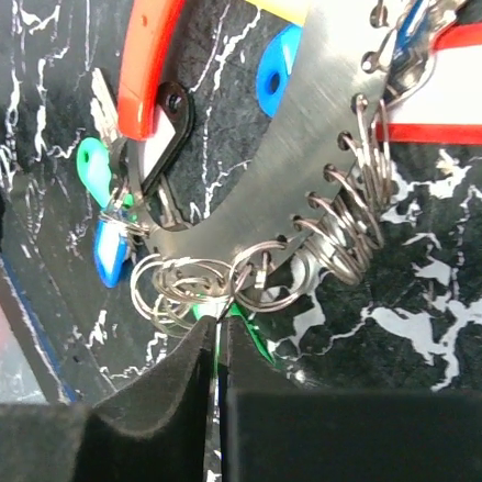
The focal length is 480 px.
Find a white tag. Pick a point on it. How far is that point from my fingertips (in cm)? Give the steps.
Where the fingertips would meet: pixel (217, 325), depth ~ 14.9 cm
White tag: pixel (469, 96), depth ~ 9.0 cm
Forward = object depth - fingertip depth = 9.0 - 14.9 = -5.9 cm
Right of the fingertips ~ 5.1 cm
Down from the fingertips ~ -5.1 cm
Total distance = sqrt(forward**2 + right**2 + down**2) = sqrt((-5.9)**2 + 5.1**2 + (-5.1)**2) = 9.3 cm
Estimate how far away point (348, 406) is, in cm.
3.3
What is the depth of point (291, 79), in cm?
10.9
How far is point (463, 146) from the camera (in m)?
0.097
